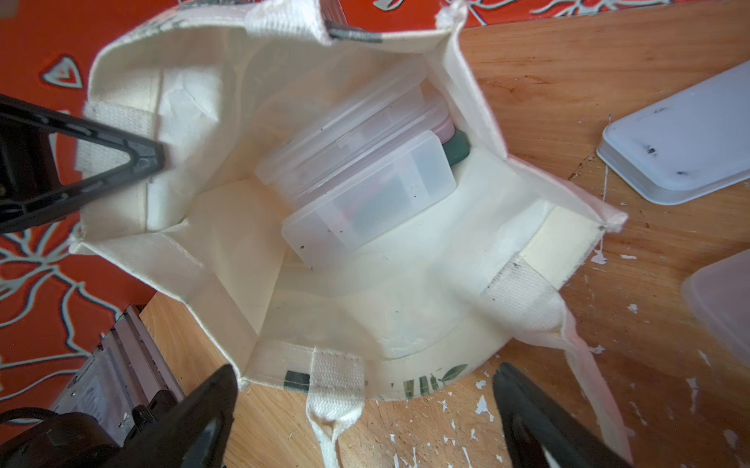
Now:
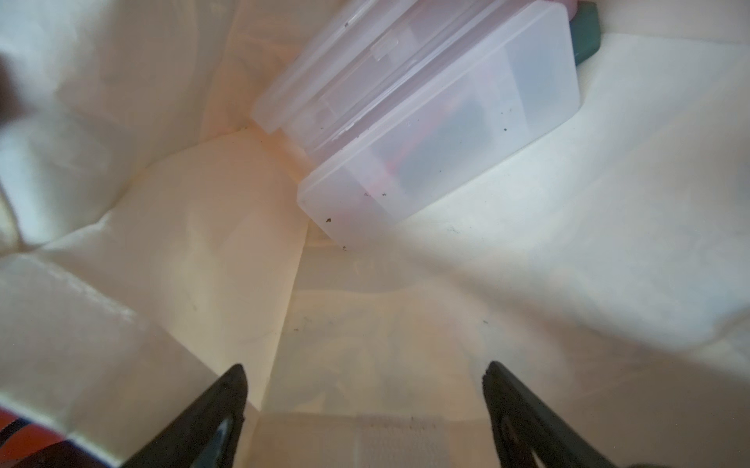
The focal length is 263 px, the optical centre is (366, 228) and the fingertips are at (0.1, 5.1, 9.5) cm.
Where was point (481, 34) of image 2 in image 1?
[400, 142]
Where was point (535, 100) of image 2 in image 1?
[432, 181]
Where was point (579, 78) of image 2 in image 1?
[454, 172]
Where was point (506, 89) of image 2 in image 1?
[413, 173]
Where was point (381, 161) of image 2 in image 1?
[339, 209]
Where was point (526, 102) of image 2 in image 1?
[426, 182]
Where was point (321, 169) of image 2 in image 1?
[301, 211]
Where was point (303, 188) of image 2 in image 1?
[287, 223]
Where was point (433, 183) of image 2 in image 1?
[374, 231]
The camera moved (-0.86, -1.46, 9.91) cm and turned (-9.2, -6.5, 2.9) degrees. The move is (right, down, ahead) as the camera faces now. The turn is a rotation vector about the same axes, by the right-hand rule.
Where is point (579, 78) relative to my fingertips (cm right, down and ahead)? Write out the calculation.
In image 1: (454, 172)
Lens distortion: small
Corrected for the turn = (454, 172) rotated by (9.2, 6.5, -2.9) degrees = (490, 116)
Disparity in x = 490 - 579 = -89 px
Pixels from centre = 490 - 366 = 124 px
Depth = (focal length · move right - pixels from centre · move ahead) / disparity = (263 · (-0.86) - 124 · 9.91) / (-89) = (-226.18 - 1228.84) / (-89) = -1455.02 / (-89) = 16.3 cm
Right of the camera ≈ 13.2 cm
Down from the camera ≈ -8.6 cm
Offset = (right, down, depth) - fingertips = (13.2, -8.6, 16.3) - (0.1, 5.1, 9.5) = (13.1, -13.7, 6.8) cm
If I closed now, would that point be between the fingertips? no
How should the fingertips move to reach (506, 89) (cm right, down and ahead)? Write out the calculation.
In image 1: (413, 173)
Lens distortion: small
Corrected for the turn = (413, 173) rotated by (9.2, 6.5, -2.9) degrees = (444, 121)
Disparity in x = 444 - 506 = -62 px
Pixels from centre = 444 - 366 = 78 px
Depth = (focal length · move right - pixels from centre · move ahead) / disparity = (263 · (-0.86) - 78 · 9.91) / (-62) = (-226.18 - 772.98) / (-62) = -999.16 / (-62) = 16.1 cm
Right of the camera ≈ 8.6 cm
Down from the camera ≈ -8.0 cm
Offset = (right, down, depth) - fingertips = (8.6, -8.0, 16.1) - (0.1, 5.1, 9.5) = (8.5, -13.1, 6.6) cm
If I closed now, would that point be between the fingertips? no
